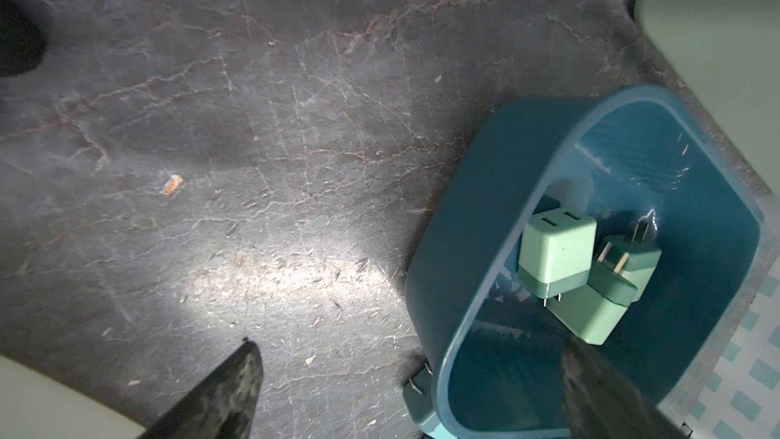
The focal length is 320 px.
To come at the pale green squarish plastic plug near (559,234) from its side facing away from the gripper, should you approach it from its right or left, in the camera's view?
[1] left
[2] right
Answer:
[2] right
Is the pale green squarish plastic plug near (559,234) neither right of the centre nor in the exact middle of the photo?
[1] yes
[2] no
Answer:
[2] no
